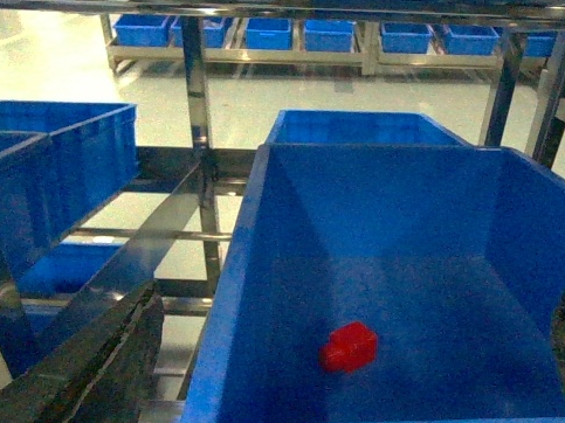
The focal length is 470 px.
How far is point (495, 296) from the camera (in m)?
0.604
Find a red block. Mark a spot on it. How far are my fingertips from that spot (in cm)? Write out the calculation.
Where the fingertips would meet: pixel (354, 298), depth ≈ 10.1 cm
Red block: pixel (350, 345), depth ≈ 46.1 cm
Forward = object depth - fingertip depth = 46.1 - 10.1 = 36.0 cm
Right of the fingertips ≈ 2.8 cm
Down from the fingertips ≈ 12.8 cm
Straight-line distance = sqrt(forward^2 + right^2 + down^2) = sqrt(36.0^2 + 2.8^2 + 12.8^2) = 38.3 cm
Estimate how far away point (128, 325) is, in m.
0.082
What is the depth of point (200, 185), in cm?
103.8
